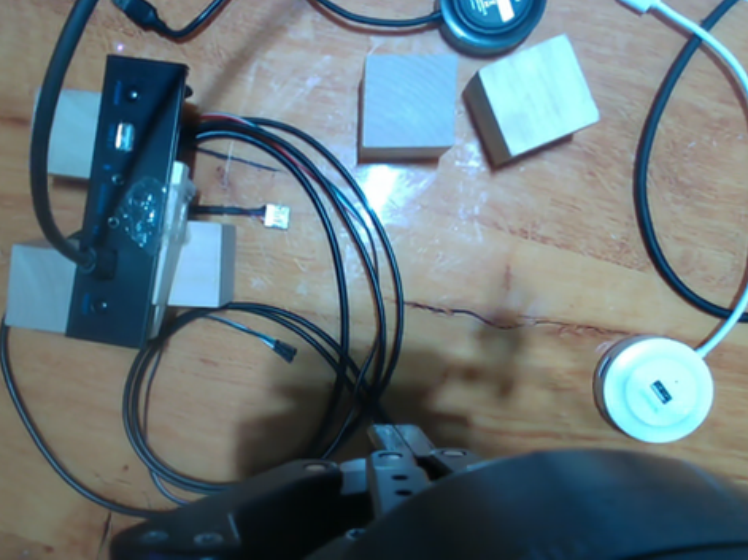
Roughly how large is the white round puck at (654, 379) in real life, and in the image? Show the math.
Actual size ≈ 5.9 cm
Edge pixels: (654, 337), (654, 441)
Size in pixels = 441 − 337 = 104 px
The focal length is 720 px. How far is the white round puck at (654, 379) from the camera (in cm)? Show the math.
Distance = focal length × actual size ÷ size in pixels = 720 × 5.9 ÷ 104 = 40.8 cm
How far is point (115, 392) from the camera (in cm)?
45.7
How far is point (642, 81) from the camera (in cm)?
41.9
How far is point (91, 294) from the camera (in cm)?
37.1
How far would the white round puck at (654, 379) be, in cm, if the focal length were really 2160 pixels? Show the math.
Distance = focal length × actual size ÷ size in pixels = 2160 × 5.9 ÷ 104 = 122.5 cm
